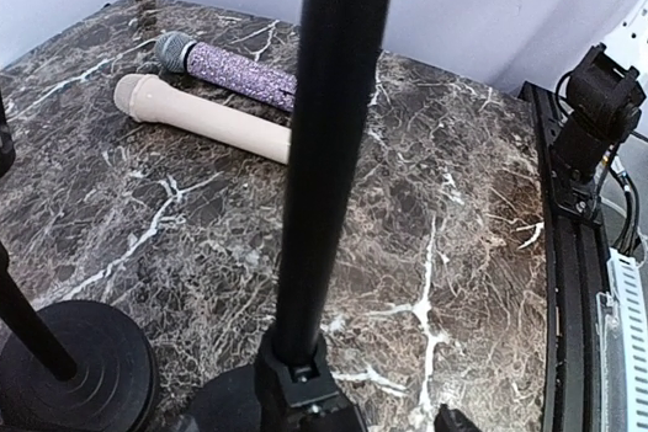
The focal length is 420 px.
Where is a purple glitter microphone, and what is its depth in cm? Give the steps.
Position in the image: (181, 53)
Edges: (221, 85), (232, 53)
Size in pixels = sqrt((232 - 221)**2 + (85 - 53)**2) = 34 px
True size ~ 3.7 cm
Distance = focal length * true size / size in pixels = 420 * 3.7 / 34 = 45.7 cm
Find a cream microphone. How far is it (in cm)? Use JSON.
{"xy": [145, 99], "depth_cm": 37.8}
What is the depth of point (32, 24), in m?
0.510
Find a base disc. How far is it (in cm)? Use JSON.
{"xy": [110, 398], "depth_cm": 21.1}
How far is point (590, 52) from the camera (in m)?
0.363
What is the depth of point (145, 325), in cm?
26.6
